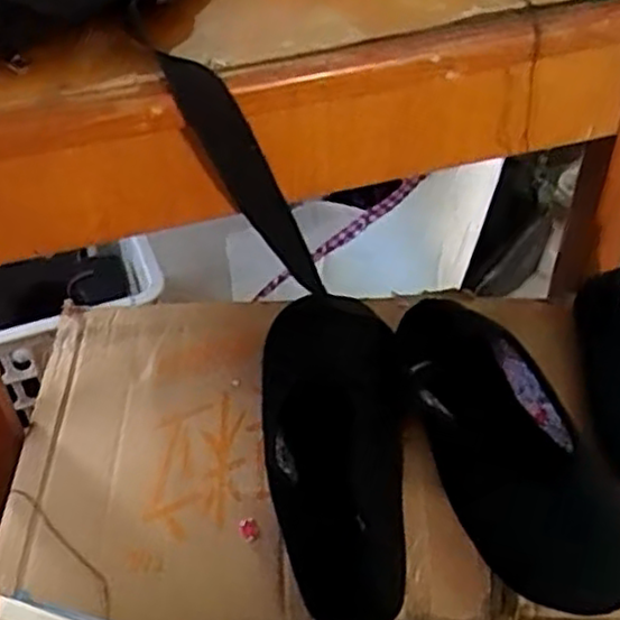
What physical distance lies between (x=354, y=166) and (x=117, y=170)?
0.16 m

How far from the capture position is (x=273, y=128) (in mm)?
505

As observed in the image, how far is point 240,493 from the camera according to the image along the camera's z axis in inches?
22.67

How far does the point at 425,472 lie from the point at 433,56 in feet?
0.95

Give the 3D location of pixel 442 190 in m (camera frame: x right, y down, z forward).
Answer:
(0.166, -0.151, 0.999)

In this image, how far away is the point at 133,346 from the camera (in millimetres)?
693

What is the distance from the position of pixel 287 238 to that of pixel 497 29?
0.619 feet

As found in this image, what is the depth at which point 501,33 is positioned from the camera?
0.50m

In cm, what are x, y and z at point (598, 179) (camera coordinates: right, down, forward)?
(23.6, -10.7, 65.2)

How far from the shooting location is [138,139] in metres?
0.47

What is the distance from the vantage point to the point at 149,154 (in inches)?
19.26

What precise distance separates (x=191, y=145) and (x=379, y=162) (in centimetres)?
14.0

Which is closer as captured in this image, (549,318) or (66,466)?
(66,466)

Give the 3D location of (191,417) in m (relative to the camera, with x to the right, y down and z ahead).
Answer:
(-0.094, 0.085, 0.621)

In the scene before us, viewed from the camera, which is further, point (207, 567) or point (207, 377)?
point (207, 377)

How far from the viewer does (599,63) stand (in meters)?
0.54

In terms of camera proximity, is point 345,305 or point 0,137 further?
point 345,305

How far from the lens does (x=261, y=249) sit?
114.3 centimetres

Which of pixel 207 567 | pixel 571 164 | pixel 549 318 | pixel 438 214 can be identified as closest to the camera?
pixel 207 567

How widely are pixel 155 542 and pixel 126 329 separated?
22.8 centimetres

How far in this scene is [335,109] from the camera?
1.650 ft

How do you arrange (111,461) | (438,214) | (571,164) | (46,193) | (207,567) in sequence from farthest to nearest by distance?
(571,164)
(438,214)
(111,461)
(207,567)
(46,193)

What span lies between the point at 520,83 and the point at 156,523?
1.293ft
